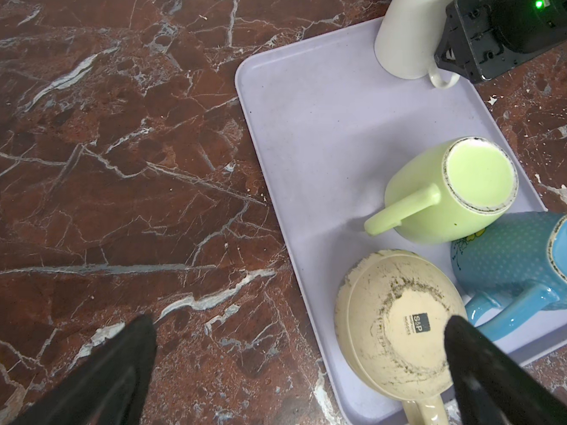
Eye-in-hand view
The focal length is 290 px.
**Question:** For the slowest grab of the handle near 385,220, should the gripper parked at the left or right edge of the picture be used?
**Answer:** left

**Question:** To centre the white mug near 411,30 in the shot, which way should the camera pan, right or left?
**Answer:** right

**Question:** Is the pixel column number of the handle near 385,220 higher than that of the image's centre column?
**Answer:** yes

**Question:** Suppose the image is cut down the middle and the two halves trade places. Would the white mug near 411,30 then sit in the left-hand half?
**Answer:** yes

